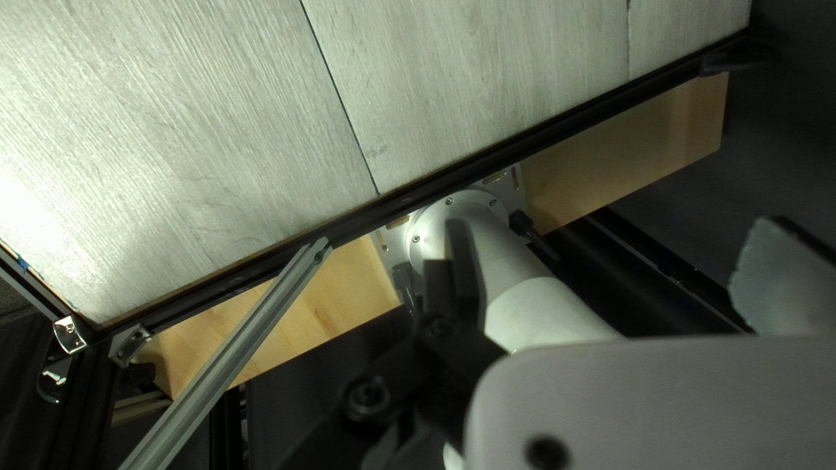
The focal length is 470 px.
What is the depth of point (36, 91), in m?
0.346
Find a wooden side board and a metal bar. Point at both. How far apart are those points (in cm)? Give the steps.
Wooden side board: at (627, 161), depth ≈ 58.7 cm
Metal bar: at (235, 347), depth ≈ 39.2 cm
Difference in the image plane ≈ 45.4 cm
Depth difference = 58.7 - 39.2 = 19.5 cm
Distance = sqrt(difference in the image plane^2 + depth difference^2) = sqrt(45.4^2 + 19.5^2) = 49.4 cm
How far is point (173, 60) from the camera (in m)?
0.365
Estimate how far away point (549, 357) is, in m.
0.082
